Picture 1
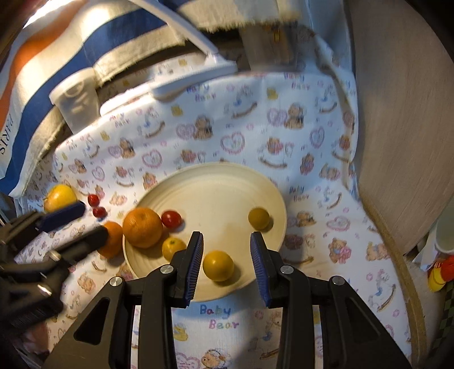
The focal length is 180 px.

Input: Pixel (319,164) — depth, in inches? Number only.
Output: 9.9
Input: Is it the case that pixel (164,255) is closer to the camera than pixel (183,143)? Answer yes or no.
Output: yes
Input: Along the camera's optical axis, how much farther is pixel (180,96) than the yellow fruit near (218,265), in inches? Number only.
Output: 2.3
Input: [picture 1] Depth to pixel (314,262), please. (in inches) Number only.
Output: 6.4
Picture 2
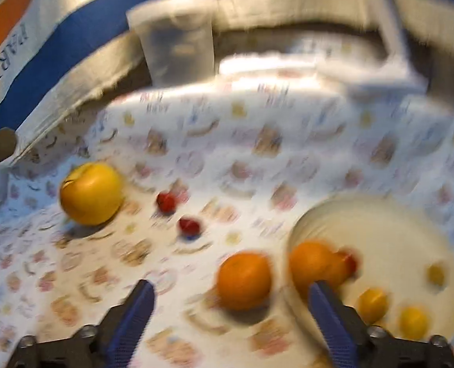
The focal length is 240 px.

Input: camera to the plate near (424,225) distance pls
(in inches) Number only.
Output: 8.0
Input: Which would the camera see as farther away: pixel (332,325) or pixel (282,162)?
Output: pixel (282,162)
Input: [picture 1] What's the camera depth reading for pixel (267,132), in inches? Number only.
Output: 9.1
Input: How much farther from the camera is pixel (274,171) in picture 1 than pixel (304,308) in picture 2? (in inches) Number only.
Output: 3.4
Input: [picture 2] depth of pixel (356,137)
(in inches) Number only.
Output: 8.9
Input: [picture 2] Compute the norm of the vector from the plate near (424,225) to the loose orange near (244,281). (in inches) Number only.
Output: 8.6
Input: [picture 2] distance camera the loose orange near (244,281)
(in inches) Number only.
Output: 6.5
